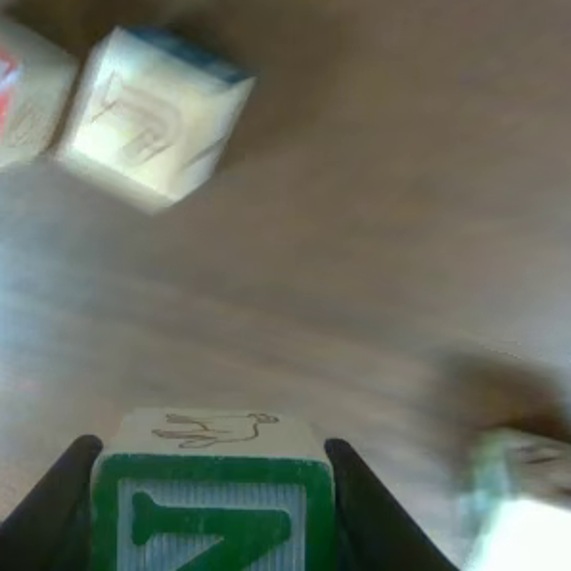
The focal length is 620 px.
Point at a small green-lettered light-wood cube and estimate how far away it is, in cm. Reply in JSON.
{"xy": [211, 478], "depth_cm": 7.3}
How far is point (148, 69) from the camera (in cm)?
13.8
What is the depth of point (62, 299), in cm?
19.9
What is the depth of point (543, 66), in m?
0.14
